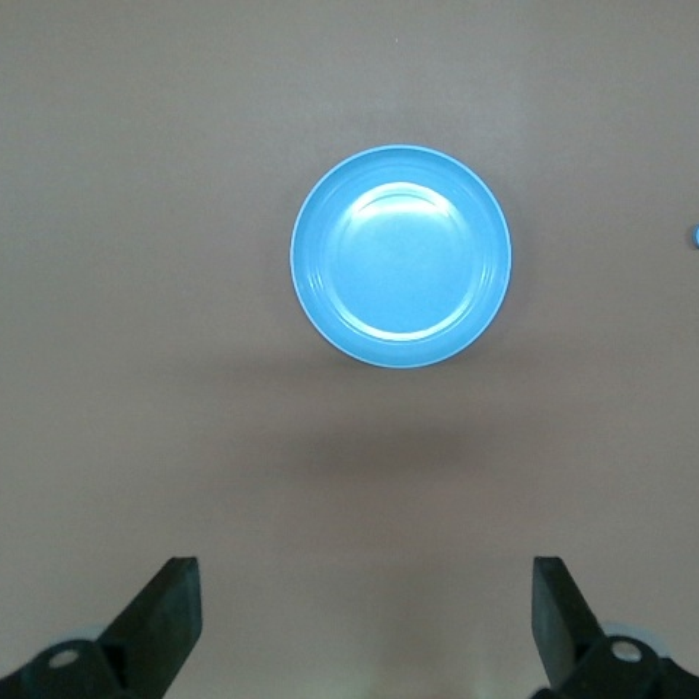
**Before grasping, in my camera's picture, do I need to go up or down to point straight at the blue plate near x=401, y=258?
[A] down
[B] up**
B

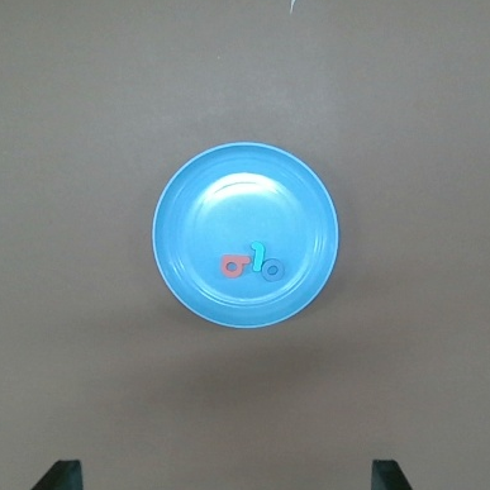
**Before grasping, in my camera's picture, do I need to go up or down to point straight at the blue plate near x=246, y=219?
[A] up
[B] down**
A

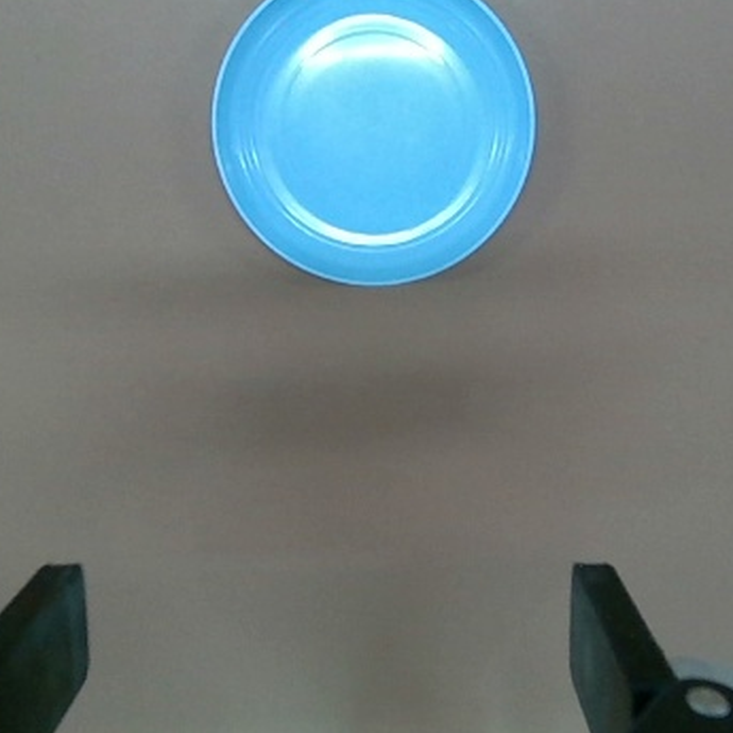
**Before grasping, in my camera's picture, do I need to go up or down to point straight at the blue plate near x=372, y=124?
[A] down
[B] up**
B

